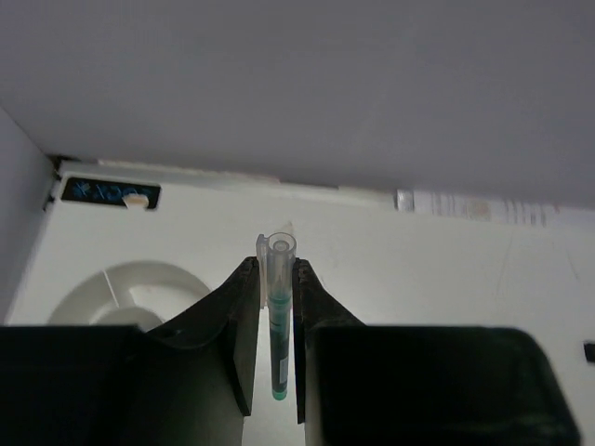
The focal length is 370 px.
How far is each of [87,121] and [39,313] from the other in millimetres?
207

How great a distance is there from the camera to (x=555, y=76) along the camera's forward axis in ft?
0.992

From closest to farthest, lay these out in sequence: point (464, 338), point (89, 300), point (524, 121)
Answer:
1. point (464, 338)
2. point (89, 300)
3. point (524, 121)

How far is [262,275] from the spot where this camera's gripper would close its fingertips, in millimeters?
7

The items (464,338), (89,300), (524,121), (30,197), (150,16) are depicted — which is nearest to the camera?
(464,338)

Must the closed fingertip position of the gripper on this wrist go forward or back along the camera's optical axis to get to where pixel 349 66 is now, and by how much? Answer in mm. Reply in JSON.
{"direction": "forward", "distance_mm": 156}

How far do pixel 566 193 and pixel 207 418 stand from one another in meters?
0.562

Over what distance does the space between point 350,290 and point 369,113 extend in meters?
0.194

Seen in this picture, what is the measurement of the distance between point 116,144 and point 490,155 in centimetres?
43.1

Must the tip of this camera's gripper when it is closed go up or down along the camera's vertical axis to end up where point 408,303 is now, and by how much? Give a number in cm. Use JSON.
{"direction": "down", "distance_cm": 7.2}

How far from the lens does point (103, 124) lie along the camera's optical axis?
395 millimetres

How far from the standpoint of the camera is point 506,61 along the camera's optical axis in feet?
0.956

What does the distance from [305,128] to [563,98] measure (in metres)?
0.238

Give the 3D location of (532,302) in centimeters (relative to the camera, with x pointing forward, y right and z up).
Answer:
(44.2, 29.6, -9.3)

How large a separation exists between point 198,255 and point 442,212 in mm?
316

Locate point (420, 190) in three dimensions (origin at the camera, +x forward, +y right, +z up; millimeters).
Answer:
(488, 174, 49)

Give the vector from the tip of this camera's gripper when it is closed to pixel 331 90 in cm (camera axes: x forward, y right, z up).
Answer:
(18.4, 4.3, 14.1)

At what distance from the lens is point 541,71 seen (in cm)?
29.7

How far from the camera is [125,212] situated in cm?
42.1

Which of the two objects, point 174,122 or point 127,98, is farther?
point 174,122

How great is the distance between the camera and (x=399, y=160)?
428mm

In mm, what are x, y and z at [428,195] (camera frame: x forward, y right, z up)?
(491, 186, 42)

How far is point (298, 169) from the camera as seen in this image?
46.0 centimetres

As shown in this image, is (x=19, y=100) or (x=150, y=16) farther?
(x=19, y=100)

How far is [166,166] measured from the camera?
0.464m

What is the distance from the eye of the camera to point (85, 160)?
461mm
